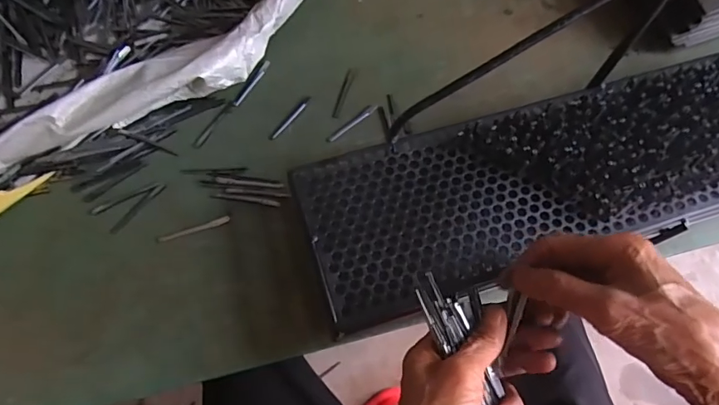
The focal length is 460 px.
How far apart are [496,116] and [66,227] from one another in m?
0.414

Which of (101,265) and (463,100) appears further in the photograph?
(463,100)

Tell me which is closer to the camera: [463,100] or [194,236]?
[194,236]

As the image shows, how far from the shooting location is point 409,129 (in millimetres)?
497

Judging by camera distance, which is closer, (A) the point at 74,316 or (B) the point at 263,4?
(A) the point at 74,316

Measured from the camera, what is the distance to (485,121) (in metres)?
0.406

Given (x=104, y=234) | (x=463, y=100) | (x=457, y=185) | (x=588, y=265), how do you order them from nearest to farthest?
(x=588, y=265), (x=457, y=185), (x=104, y=234), (x=463, y=100)

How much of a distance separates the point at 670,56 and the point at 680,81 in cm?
15.9

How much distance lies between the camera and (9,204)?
0.430 metres

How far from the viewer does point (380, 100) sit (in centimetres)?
50.4

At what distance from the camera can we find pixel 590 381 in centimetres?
47.4

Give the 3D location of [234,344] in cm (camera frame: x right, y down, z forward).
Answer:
(-11.0, 12.5, 40.6)

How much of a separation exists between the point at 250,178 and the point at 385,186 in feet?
0.486

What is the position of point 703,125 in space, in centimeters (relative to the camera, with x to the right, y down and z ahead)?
(29.6, -6.6, 39.7)

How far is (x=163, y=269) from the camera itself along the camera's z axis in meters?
0.431

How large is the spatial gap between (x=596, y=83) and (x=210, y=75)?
0.368 m

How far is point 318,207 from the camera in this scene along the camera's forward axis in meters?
0.385

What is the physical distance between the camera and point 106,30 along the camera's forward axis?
52.1 centimetres

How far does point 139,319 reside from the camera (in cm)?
41.3

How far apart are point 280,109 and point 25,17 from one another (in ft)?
0.985

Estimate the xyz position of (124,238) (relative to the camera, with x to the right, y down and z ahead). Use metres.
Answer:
(-0.224, 0.034, 0.441)

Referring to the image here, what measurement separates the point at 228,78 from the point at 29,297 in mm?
271

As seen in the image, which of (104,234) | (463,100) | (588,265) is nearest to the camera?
(588,265)
